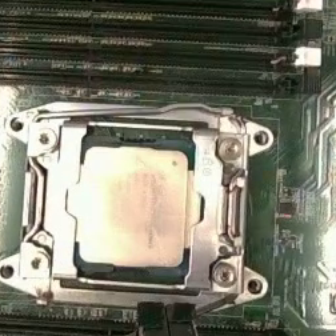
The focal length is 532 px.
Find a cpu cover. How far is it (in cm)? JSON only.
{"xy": [221, 198], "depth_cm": 19.5}
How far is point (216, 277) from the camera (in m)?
0.193
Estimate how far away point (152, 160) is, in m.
0.195
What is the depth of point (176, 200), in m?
0.194
